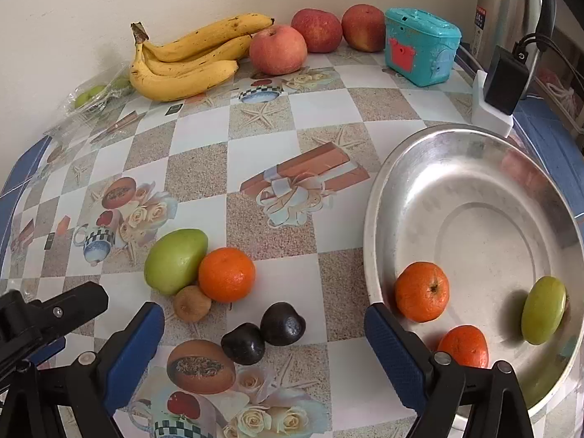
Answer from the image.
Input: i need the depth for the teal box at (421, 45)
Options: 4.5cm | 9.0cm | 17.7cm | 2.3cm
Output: 17.7cm
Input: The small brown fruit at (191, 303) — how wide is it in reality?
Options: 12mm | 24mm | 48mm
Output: 24mm
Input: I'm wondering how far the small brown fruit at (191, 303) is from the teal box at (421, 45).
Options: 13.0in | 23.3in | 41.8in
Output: 13.0in
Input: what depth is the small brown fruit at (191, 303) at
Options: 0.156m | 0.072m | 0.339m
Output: 0.156m
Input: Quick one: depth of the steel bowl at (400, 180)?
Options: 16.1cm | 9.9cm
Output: 16.1cm
